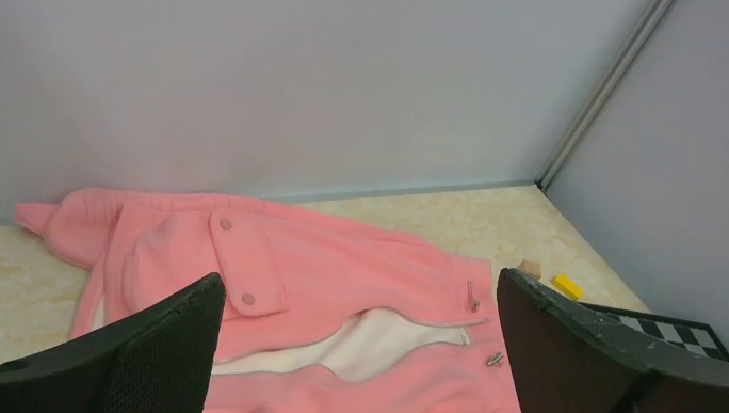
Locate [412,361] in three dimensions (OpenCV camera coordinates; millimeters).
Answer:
(61, 196, 579)

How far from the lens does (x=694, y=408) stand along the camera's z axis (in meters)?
0.060

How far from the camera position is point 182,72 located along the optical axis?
1.939ft

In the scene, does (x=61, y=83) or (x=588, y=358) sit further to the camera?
(x=61, y=83)

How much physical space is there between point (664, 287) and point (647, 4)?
51.9 centimetres

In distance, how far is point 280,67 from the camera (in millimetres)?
640

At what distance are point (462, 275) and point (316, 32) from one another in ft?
1.340

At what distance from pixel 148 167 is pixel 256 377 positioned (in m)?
0.342

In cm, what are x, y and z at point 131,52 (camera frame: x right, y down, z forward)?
(-27.8, -18.3, 55.1)

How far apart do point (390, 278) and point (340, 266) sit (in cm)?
7.5

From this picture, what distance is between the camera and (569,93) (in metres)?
0.923

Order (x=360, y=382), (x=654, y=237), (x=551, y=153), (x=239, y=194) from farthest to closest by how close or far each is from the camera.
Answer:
(x=551, y=153), (x=654, y=237), (x=239, y=194), (x=360, y=382)

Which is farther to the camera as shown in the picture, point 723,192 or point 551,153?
point 551,153

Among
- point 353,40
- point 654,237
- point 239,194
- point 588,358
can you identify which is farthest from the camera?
point 654,237

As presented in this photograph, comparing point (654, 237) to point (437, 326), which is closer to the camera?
point (437, 326)

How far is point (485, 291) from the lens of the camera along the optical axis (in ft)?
2.287

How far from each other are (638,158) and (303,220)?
0.655 meters

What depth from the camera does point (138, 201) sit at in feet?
2.117

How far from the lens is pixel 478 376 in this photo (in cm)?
57.4

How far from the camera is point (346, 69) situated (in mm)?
683

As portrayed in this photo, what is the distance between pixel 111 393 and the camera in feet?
0.263

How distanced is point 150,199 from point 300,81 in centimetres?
27.1

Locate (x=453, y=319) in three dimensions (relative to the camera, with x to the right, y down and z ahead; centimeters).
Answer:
(13.0, 16.6, 67.1)
